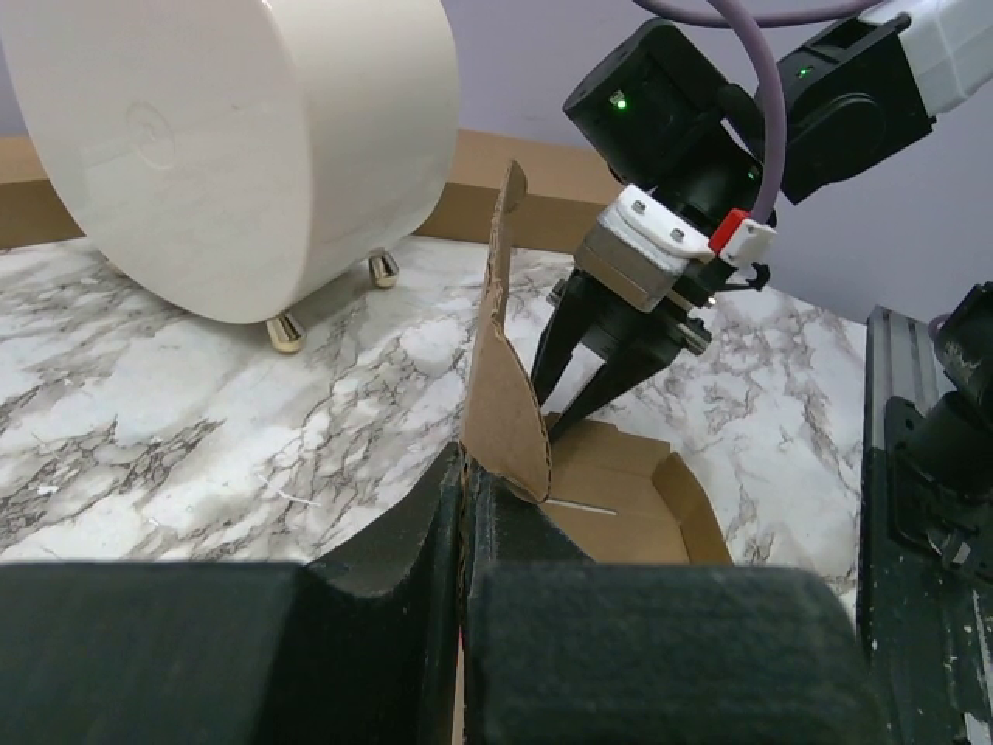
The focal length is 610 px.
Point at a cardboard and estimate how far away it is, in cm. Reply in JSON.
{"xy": [622, 495], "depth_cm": 38.6}
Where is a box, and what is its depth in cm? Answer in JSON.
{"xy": [574, 185], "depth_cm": 65.5}
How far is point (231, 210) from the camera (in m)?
0.351
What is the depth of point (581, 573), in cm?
3.3
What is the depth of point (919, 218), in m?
0.658
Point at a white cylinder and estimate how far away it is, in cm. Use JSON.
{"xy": [236, 146], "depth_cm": 32.4}
